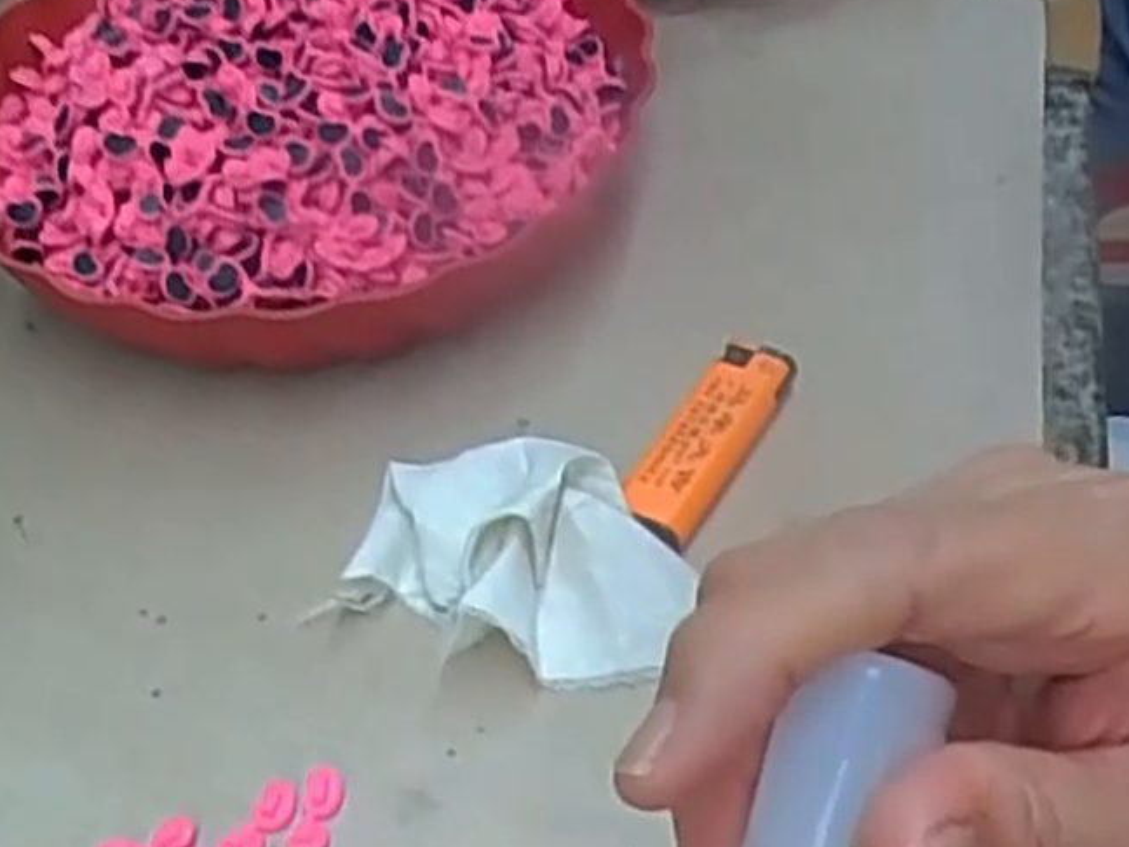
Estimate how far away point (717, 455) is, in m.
0.40
